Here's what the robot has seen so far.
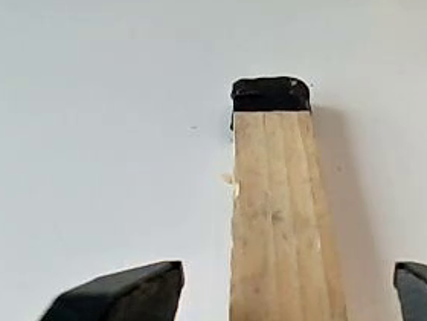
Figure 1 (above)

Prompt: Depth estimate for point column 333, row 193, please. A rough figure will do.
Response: 0.14m

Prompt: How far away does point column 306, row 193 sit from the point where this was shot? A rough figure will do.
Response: 0.12m

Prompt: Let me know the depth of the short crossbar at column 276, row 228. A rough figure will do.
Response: 0.12m

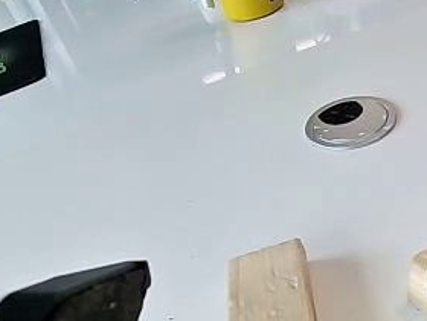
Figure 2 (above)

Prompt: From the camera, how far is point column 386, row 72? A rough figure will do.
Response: 0.34m

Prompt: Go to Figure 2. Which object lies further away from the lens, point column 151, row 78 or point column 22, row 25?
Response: point column 22, row 25

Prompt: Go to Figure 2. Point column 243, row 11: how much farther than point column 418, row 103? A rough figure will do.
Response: 0.22m

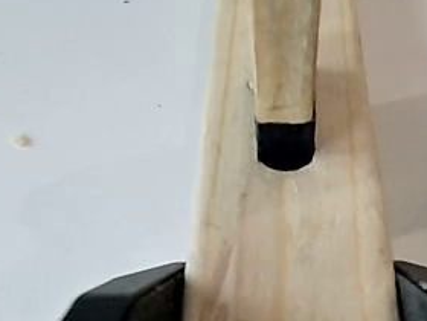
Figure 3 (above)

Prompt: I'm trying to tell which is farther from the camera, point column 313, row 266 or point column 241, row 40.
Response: point column 241, row 40

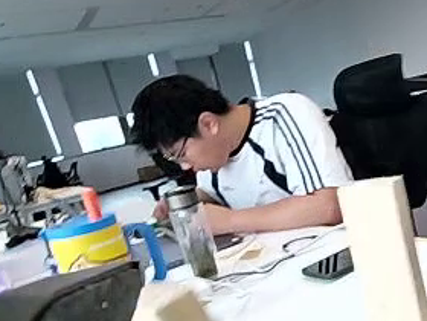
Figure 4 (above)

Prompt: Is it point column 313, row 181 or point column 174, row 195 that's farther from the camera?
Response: point column 313, row 181

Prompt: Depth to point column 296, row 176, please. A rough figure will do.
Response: 1.09m

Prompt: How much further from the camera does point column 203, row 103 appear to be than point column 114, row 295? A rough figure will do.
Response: 1.09m

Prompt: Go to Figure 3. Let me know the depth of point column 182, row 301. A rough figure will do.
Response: 0.08m

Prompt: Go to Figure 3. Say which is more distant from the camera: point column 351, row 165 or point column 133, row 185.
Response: point column 133, row 185

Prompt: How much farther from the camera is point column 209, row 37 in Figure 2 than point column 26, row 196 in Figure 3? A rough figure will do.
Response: 0.39m

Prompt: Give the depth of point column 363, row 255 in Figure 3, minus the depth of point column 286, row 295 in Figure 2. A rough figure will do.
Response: -0.09m

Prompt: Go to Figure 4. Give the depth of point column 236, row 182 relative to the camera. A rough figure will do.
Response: 1.27m

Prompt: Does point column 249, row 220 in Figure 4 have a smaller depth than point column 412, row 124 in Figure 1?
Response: nope

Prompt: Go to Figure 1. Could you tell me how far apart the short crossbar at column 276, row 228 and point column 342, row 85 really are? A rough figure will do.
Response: 0.09m

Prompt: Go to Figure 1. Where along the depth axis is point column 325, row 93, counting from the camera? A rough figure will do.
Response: 0.18m

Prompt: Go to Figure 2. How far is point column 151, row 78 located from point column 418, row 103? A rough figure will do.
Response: 0.26m

